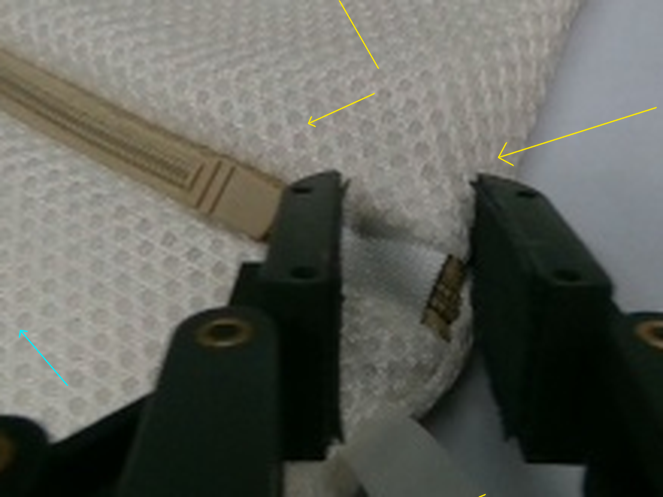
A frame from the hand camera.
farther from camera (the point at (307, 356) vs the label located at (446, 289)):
The label located at (446, 289)
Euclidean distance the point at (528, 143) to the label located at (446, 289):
3.5 cm
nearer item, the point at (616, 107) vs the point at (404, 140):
The point at (404, 140)
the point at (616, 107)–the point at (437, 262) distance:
5.4 cm
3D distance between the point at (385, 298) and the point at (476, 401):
2.0 cm
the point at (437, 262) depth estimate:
9.8 cm
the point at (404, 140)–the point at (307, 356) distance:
4.3 cm
